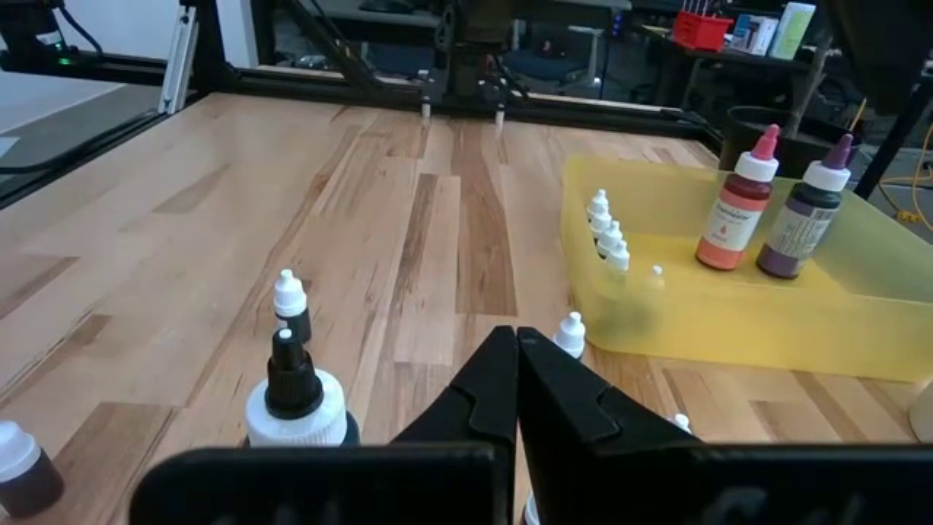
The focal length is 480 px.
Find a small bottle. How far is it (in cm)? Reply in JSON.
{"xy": [739, 204], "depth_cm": 37.0}
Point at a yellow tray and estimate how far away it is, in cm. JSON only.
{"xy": [837, 321], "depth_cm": 28.4}
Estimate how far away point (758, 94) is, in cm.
226.8
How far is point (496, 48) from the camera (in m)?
0.649
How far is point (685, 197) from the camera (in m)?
0.424
